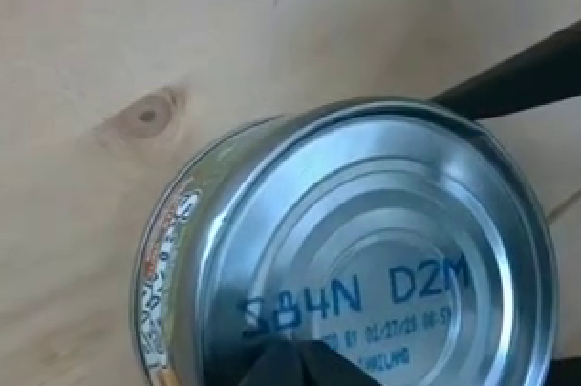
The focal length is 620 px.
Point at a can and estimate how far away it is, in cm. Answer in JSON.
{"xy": [346, 232], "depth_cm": 11.1}
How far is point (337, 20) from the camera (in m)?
0.145
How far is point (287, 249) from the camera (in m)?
0.107
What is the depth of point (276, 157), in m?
0.105
